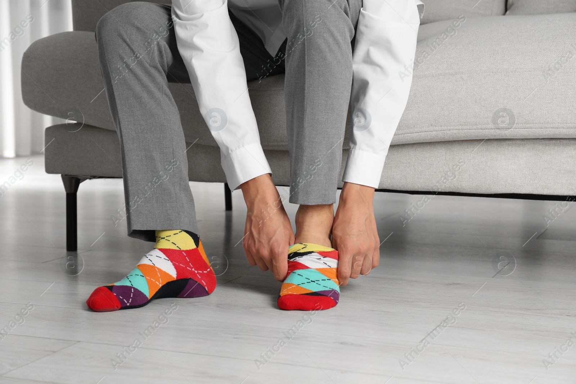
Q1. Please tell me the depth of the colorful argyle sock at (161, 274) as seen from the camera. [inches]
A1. 59 inches

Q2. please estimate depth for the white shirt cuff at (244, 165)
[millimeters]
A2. 1533 millimeters

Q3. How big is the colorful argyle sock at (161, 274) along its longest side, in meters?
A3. 0.24 meters

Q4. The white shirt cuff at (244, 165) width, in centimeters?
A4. 8 centimeters

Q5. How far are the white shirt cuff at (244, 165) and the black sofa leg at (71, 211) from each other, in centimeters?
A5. 62 centimeters

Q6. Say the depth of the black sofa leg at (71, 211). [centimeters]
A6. 196 centimeters

